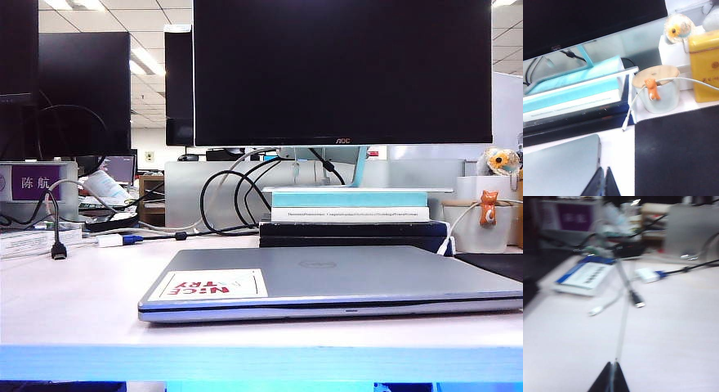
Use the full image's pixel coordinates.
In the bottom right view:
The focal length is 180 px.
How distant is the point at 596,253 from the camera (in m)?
0.609

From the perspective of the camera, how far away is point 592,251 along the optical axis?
2.020ft

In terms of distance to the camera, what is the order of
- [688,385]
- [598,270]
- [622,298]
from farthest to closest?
1. [598,270]
2. [622,298]
3. [688,385]

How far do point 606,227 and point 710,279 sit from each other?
0.395m

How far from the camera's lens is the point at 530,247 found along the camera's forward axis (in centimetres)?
60.2

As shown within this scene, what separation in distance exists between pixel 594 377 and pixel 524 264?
419 mm

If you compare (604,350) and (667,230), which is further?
(667,230)

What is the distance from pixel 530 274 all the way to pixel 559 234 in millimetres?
206

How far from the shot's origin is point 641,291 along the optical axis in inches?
17.50

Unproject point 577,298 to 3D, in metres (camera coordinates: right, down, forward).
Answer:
(-0.096, 0.010, 0.418)

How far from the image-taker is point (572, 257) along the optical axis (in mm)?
614

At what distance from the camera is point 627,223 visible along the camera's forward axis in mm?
704

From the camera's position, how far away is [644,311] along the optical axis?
377 millimetres

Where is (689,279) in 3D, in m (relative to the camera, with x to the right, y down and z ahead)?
(0.187, -0.040, 0.497)

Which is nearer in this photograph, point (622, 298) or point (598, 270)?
point (622, 298)

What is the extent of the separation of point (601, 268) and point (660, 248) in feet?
0.919

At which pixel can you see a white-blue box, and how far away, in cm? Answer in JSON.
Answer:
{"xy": [584, 277], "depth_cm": 45.2}

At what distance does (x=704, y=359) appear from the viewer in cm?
27.6
